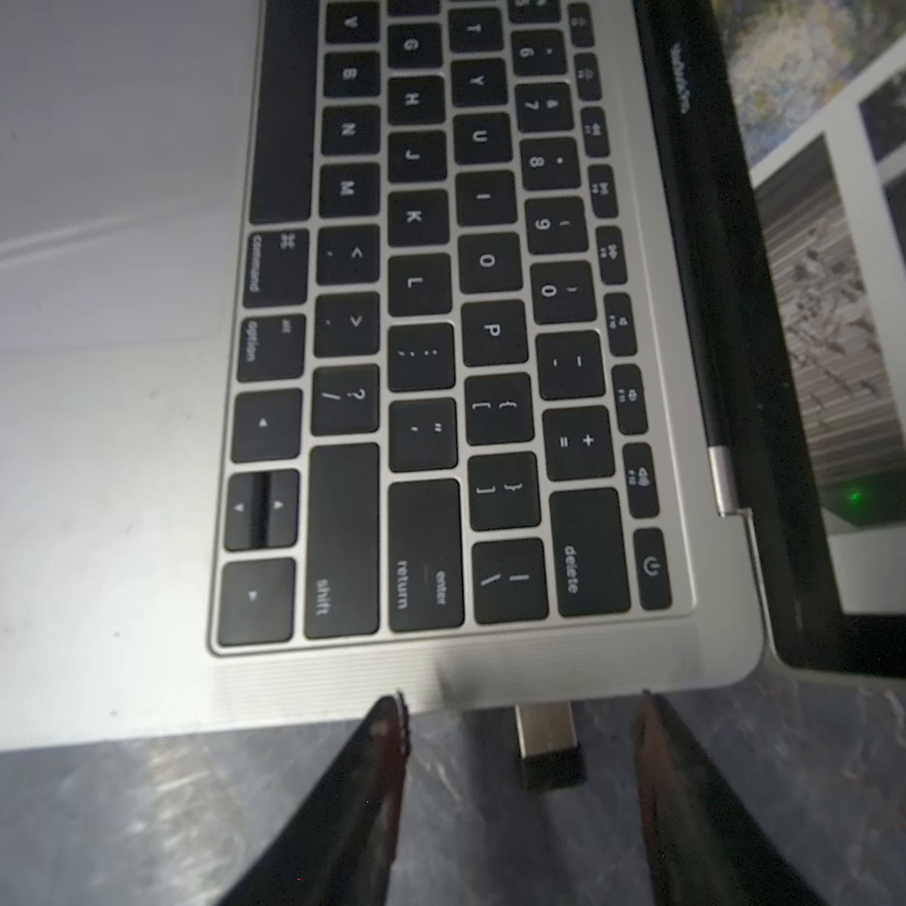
Q: How far is the silver-grey laptop located at (318, 401) in front of your fingers, counting only the direction they point?
(a) 0.093 m (b) 0.308 m (c) 0.051 m (d) 0.170 m
A: c
Q: am I lined up on the silver-grey laptop located at (318, 401) to within 0.041 m
(a) Yes (b) No
A: b
